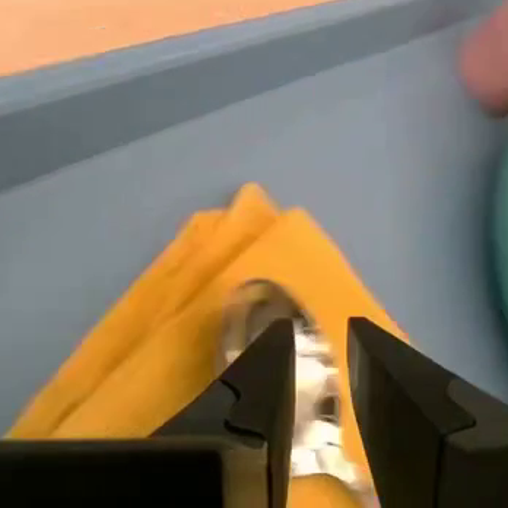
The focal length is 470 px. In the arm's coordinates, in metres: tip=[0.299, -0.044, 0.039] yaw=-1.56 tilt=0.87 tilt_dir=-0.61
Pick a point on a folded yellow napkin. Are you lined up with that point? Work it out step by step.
Folded yellow napkin: pixel (167, 318)
Going straight down, the gripper lands at: (217, 353)
Gap right in the image: about -0.021 m
Gap up in the image: about 0.008 m
Image right, in the arm's axes = (cos(yaw), sin(yaw)) = (cos(-1.56), sin(-1.56)) = (0.011, -1.000)
Image up, in the arm's axes = (-sin(yaw), cos(yaw)) = (1.000, 0.011)
Move = gap right * image right + gap up * image up = -0.021 * (0.011, -1.000) + 0.008 * (1.000, 0.011) = (0.008, 0.021) m
Goal = tip + move = (0.299, -0.044) + (0.008, 0.021) = (0.307, -0.023) m
Distance to move = sqrt(0.008^2 + 0.021^2) = 0.022 m
Lined up (within 0.02 m)? 0.022 >= 0.02, so no
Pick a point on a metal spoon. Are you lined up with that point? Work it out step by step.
Metal spoon: pixel (257, 307)
Going straight down, the gripper lands at: (217, 353)
Gap right in the image: about 0.003 m
Gap up in the image: about 0.012 m
Image right, in the arm's axes = (cos(yaw), sin(yaw)) = (cos(-1.56), sin(-1.56)) = (0.011, -1.000)
Image up, in the arm's axes = (-sin(yaw), cos(yaw)) = (1.000, 0.011)
Move = gap right * image right + gap up * image up = 0.003 * (0.011, -1.000) + 0.012 * (1.000, 0.011) = (0.012, -0.003) m
Goal = tip + move = (0.299, -0.044) + (0.012, -0.003) = (0.311, -0.047) m
Distance to move = sqrt(0.012^2 + (-0.003)^2) = 0.012 m
Lined up (within 0.02 m)? 0.012 < 0.02, so yes
